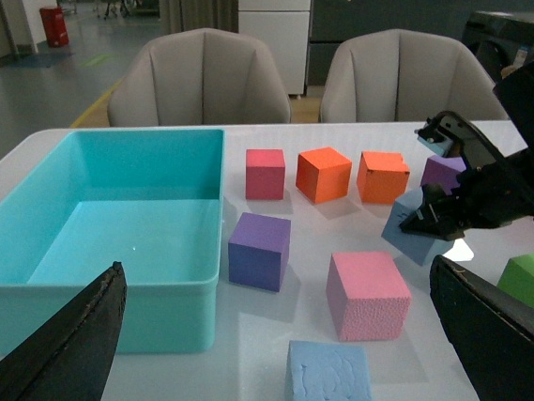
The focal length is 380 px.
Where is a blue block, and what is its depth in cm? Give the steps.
Location: (330, 372)
Edges: (286, 370), (368, 370)
Size in pixels = 368 - 286 = 82 px
Actual size ≈ 6.0 cm
Distance = focal length × actual size / size in pixels = 380 × 6.0 / 82 = 27.8 cm
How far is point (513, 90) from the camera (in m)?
0.280
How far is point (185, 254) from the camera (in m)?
0.479
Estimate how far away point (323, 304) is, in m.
0.407
